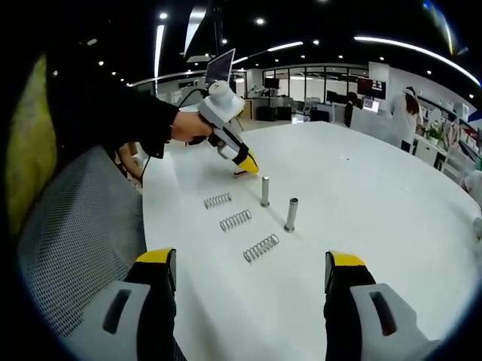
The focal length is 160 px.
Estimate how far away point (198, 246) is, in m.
0.22
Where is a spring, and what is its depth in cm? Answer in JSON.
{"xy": [258, 250], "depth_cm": 20.8}
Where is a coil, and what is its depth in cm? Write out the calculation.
Position in the image: (212, 202)
Edges: (204, 205), (230, 195)
Span in pixels = √((230 - 204)² + (205 - 195)²) = 28 px
Physical span ≈ 5.6 cm
Distance = focal length × physical span / span in pixels = 160 × 5.6 / 28 = 32.0 cm
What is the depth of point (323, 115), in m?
3.88
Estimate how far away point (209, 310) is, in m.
0.13
